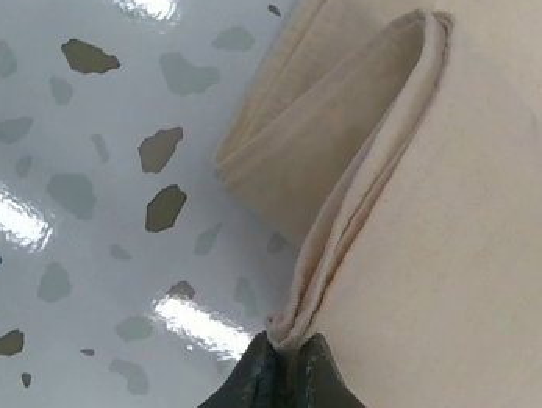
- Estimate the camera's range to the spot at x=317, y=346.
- 12.9 centimetres
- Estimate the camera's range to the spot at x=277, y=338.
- 13.6 centimetres
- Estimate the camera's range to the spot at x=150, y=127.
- 23.4 centimetres
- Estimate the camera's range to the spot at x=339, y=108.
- 23.3 centimetres
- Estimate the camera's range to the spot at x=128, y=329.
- 24.6 centimetres
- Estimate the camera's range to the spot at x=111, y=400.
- 25.0 centimetres
